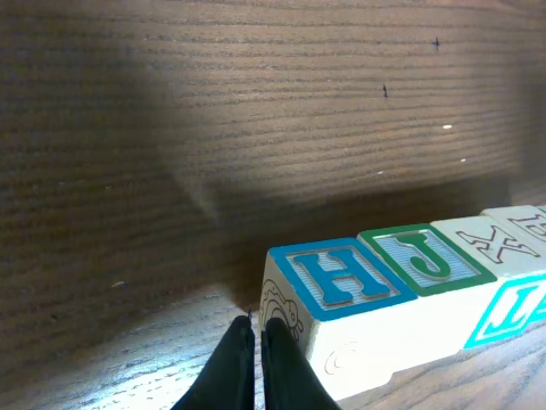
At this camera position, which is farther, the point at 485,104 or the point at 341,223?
the point at 485,104

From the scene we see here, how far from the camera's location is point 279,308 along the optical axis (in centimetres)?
9.7

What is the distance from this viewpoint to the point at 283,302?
0.312 ft

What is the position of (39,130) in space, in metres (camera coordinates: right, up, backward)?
(-0.060, 0.019, -0.092)

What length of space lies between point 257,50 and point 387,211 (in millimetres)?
80

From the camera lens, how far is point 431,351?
107 millimetres

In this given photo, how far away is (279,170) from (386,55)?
0.227 ft

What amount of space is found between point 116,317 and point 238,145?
0.063 m

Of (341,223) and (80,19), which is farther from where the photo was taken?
(341,223)

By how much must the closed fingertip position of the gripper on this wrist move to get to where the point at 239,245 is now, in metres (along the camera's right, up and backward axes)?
(-0.007, 0.021, -0.025)

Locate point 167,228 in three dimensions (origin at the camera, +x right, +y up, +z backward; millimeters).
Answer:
(-31, -7, -108)

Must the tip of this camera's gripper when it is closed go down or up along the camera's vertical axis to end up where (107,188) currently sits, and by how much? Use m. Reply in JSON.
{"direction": "up", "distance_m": 0.038}

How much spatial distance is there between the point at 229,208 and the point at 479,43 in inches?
5.95

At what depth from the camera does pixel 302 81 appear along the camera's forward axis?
13.1 cm

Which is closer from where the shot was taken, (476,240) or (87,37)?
(87,37)

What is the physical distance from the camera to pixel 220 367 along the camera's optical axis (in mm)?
66

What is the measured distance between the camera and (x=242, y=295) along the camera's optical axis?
0.121m

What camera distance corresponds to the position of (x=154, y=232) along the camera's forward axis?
107mm

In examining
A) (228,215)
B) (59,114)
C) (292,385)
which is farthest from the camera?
(228,215)

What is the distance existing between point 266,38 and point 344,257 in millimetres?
76

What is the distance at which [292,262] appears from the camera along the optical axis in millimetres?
100

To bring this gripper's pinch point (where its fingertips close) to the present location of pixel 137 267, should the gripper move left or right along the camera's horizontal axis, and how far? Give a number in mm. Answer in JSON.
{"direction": "left", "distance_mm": 35}

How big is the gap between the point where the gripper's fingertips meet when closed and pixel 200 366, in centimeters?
3.1

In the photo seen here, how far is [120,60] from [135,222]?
0.045m

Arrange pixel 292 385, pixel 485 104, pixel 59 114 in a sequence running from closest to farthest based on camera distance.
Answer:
pixel 292 385 → pixel 59 114 → pixel 485 104

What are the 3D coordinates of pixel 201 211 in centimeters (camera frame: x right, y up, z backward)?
(-2.2, -0.2, -11.3)

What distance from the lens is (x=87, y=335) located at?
3.86 inches
